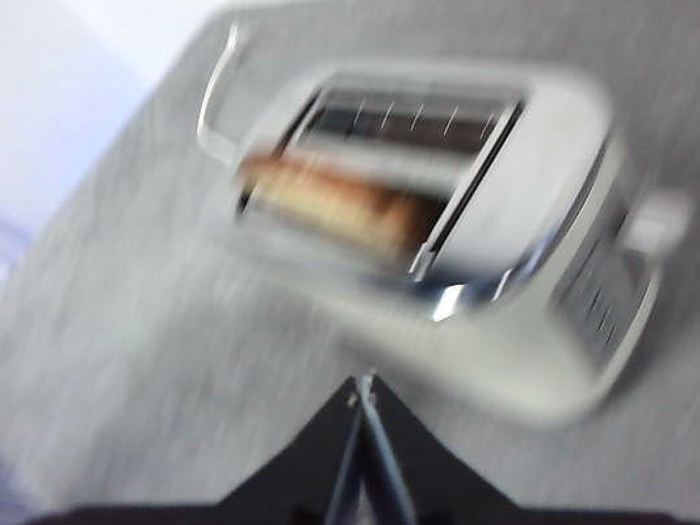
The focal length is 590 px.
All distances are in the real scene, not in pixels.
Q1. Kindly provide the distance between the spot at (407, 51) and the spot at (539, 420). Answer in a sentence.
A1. The spot at (407, 51) and the spot at (539, 420) are 18.2 inches apart.

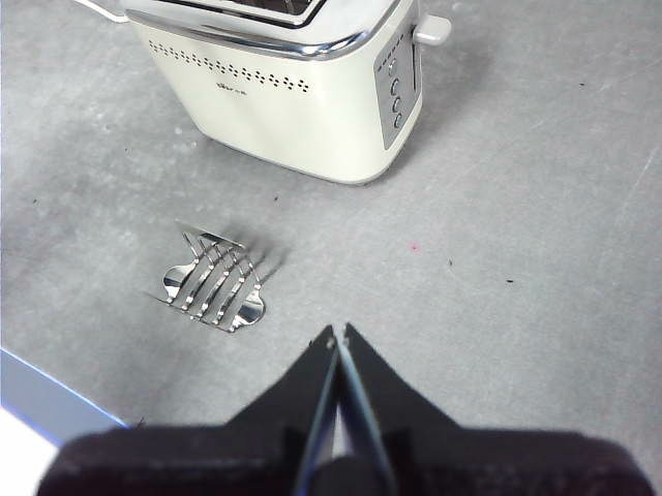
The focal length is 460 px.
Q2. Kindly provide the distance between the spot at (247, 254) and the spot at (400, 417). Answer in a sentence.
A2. The spot at (247, 254) and the spot at (400, 417) are 16.0 inches apart.

